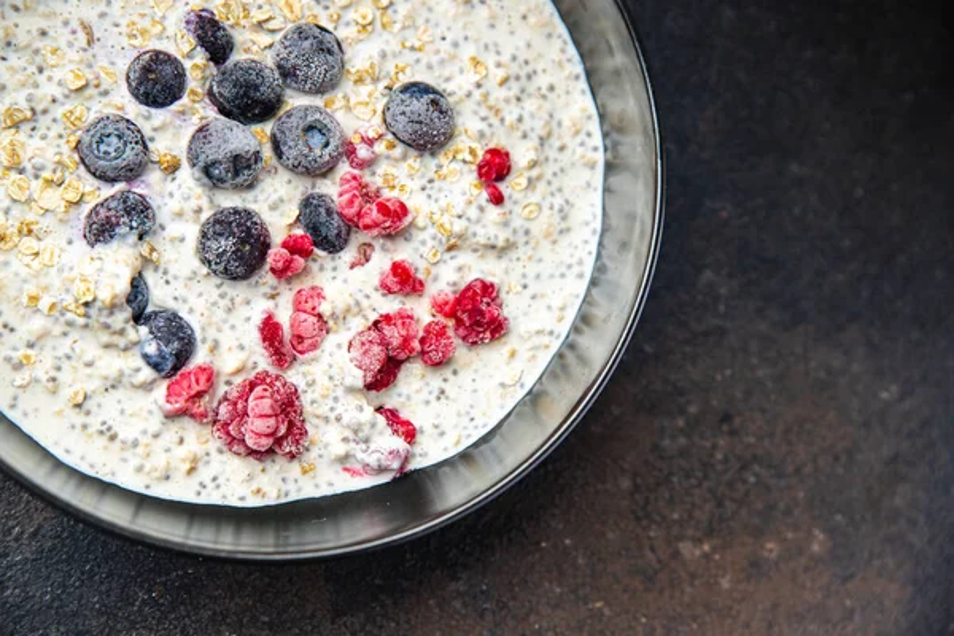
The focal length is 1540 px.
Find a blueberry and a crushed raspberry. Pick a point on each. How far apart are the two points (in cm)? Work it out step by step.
Blueberry: pixel (234, 244), depth ≈ 29.8 cm
Crushed raspberry: pixel (261, 417), depth ≈ 29.9 cm
Offset across the image ≈ 3.4 cm
Depth offset = 29.9 − 29.8 = 0.1 cm
Straight-line distance = √(offset across the image² + depth offset²) = √(3.4² + 0.1²) = 3.4 cm
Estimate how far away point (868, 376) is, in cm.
37.4
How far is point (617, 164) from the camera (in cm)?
32.0
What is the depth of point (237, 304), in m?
0.31
